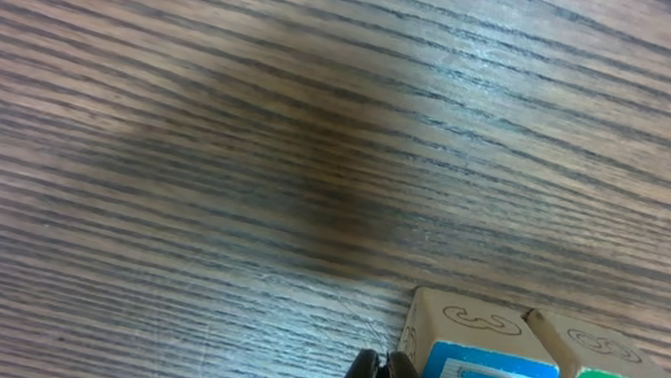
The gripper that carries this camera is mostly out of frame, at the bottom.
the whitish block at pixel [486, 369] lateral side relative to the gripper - Right.
